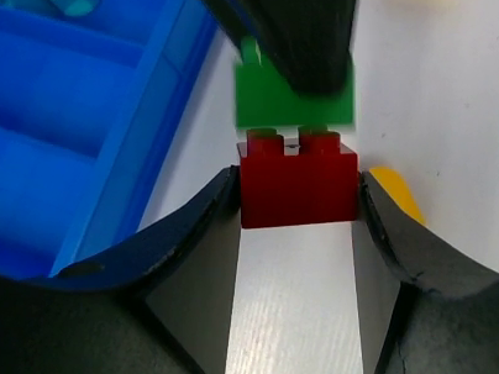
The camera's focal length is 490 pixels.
If the photo is revealed on screen with a downward wipe, which of the red lego near (299, 180) or the green lego near (266, 101) shows up first?
(A) the green lego
(B) the red lego
A
Cropping slivers off the image's lower edge, which object is lost sooner, the red lego near (299, 180) or the green lego near (266, 101)?
(A) the green lego
(B) the red lego
B
